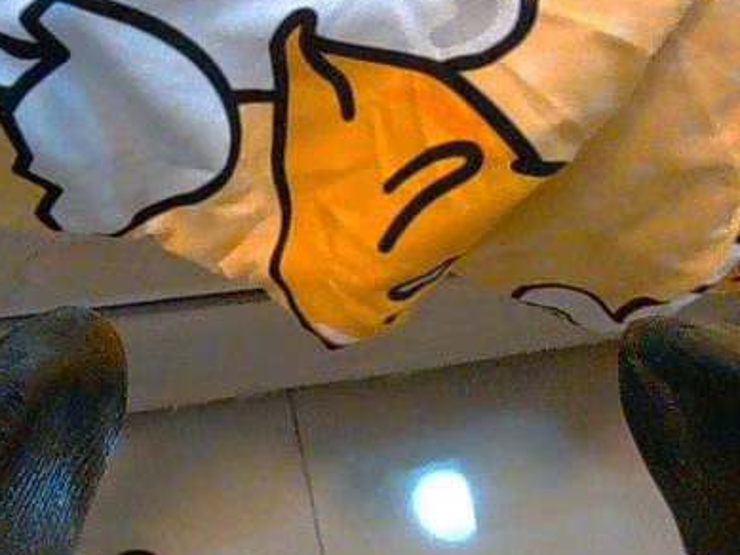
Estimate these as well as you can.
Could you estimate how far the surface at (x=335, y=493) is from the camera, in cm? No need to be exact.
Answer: The surface at (x=335, y=493) sits 76cm from the camera.
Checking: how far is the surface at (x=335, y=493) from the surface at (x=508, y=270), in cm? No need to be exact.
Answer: The real-world distance between the surface at (x=335, y=493) and the surface at (x=508, y=270) is approximately 41cm.
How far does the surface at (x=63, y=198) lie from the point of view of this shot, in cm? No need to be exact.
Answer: The surface at (x=63, y=198) is at a depth of 30cm.
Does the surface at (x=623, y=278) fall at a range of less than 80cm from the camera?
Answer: yes
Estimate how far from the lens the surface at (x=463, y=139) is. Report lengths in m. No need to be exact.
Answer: The camera is separated from the surface at (x=463, y=139) by 0.27m.
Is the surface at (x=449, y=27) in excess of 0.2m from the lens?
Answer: yes
